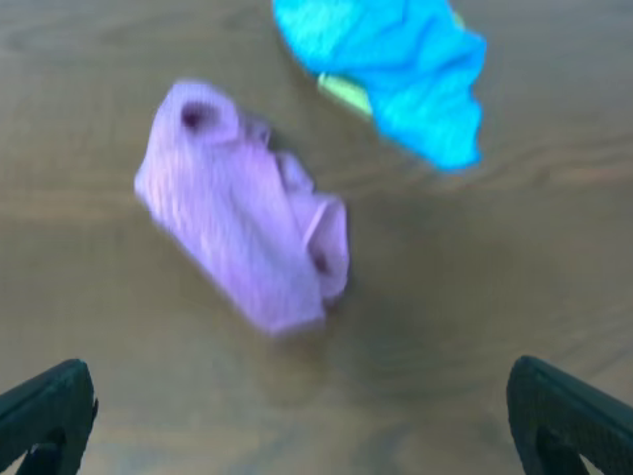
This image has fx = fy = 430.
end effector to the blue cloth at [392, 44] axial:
0.339 meters
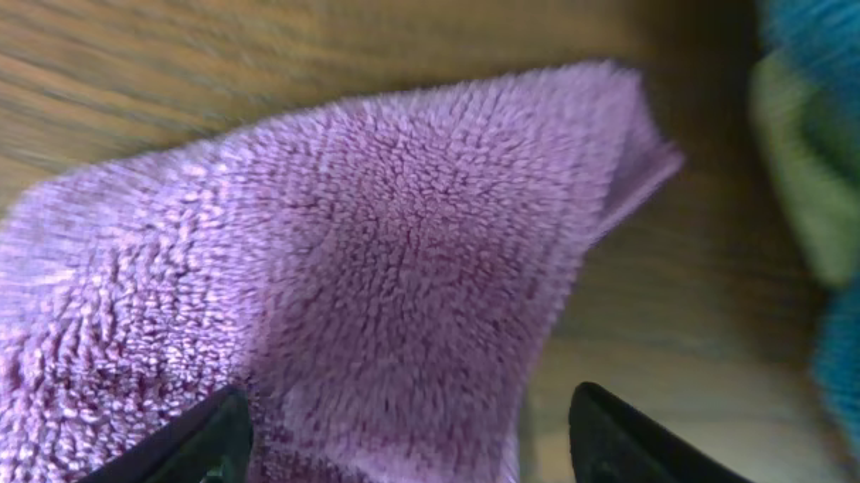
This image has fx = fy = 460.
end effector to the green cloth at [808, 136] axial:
0.033 meters
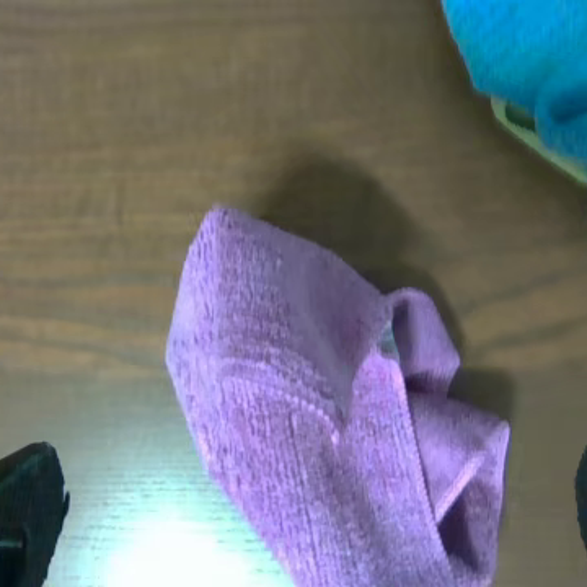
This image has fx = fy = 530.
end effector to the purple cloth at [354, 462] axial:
0.103 meters
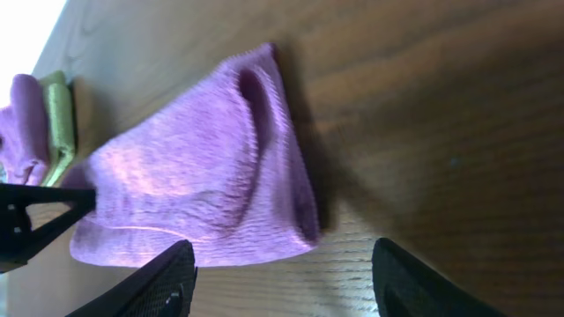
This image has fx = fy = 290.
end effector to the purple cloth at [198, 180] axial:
0.067 meters
